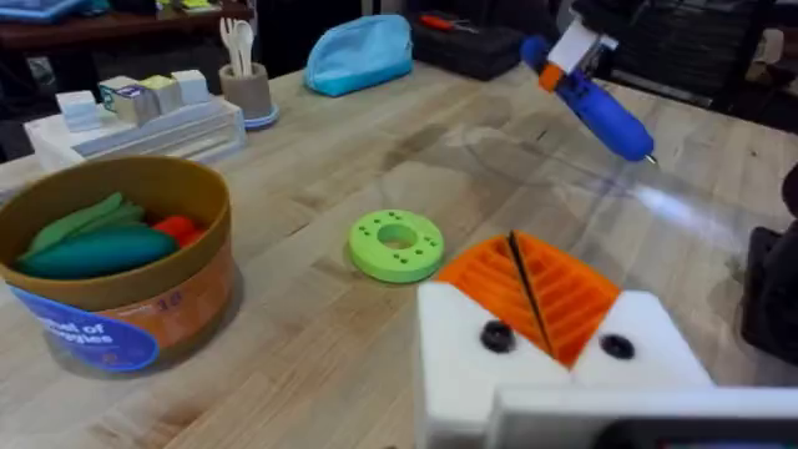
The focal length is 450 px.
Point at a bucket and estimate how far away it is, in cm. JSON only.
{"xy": [129, 318], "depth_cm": 26.7}
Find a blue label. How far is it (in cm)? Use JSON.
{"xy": [112, 344], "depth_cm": 27.8}
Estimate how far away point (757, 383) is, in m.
0.349
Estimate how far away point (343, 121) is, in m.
0.645
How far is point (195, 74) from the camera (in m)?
0.528
